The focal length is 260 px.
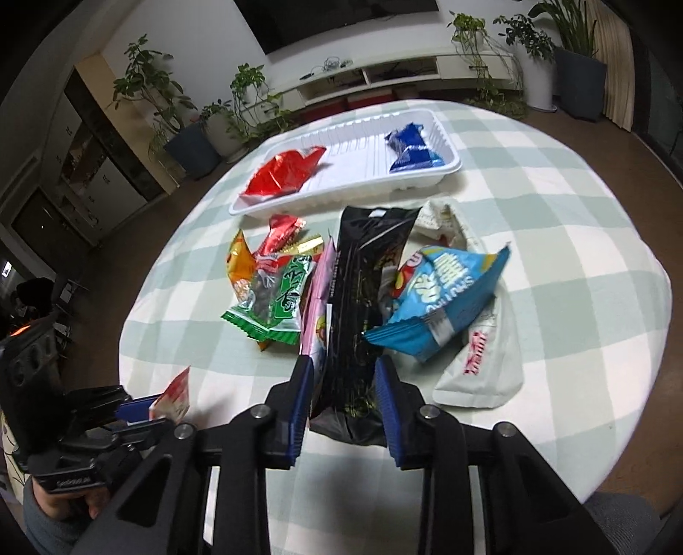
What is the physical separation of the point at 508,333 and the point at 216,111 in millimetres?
2397

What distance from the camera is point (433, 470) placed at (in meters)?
0.055

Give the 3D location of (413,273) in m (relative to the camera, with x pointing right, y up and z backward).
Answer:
(0.037, 0.012, -0.132)

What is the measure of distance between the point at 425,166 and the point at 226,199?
325mm

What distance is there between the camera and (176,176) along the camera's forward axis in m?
2.314

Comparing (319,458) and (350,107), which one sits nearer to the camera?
(319,458)

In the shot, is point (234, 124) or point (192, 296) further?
point (234, 124)

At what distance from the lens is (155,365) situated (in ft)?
0.784

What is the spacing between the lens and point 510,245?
0.177 meters

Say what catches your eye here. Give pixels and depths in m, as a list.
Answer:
- long black packet (367,265): 0.132 m
- white packet (483,359): 0.120 m
- white tray (354,188): 0.249 m
- red packet (284,175): 0.300 m
- light blue chip bag (444,295): 0.108 m
- blue packet (412,150): 0.247 m

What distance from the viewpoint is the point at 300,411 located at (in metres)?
0.084

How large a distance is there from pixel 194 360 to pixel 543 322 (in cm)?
29.8

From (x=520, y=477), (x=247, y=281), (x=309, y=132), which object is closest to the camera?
(x=520, y=477)

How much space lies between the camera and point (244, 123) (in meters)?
1.674

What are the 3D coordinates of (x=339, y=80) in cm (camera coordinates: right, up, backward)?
(-2.2, 163.2, -147.8)

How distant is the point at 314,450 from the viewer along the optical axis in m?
0.148

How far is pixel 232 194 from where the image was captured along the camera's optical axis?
39.9 centimetres

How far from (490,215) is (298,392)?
21.4cm
